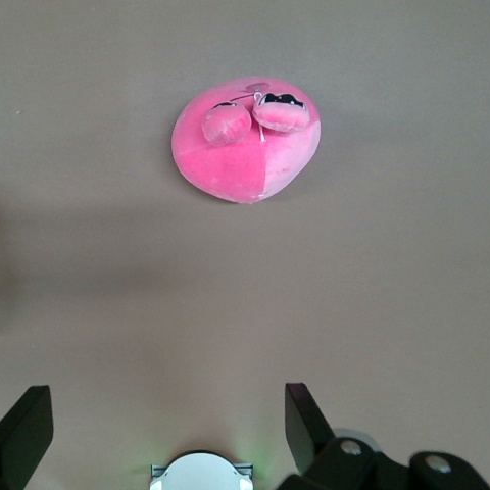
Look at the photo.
Question: In the camera's picture, would you move the gripper up or down to point at the toy?
Answer: up

Question: What's the approach-axis offset to the toy from the fingertips? In m, please.
Answer: approximately 0.280 m

Question: State whether the toy appears left or right of the gripper.
Answer: right

